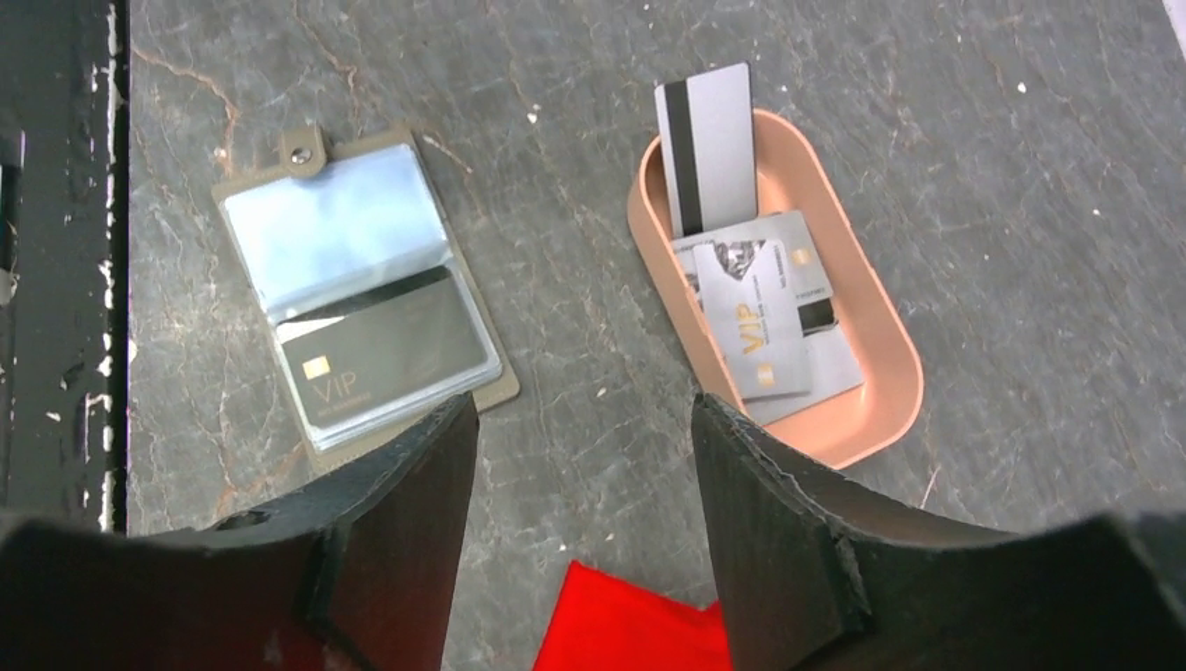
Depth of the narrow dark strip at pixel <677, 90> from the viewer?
11.7 inches
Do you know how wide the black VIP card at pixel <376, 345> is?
2.2 inches
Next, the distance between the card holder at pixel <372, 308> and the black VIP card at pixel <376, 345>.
0.8 inches
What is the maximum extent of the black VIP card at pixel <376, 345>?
3.4 inches
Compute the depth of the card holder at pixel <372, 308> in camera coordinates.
11.6 inches
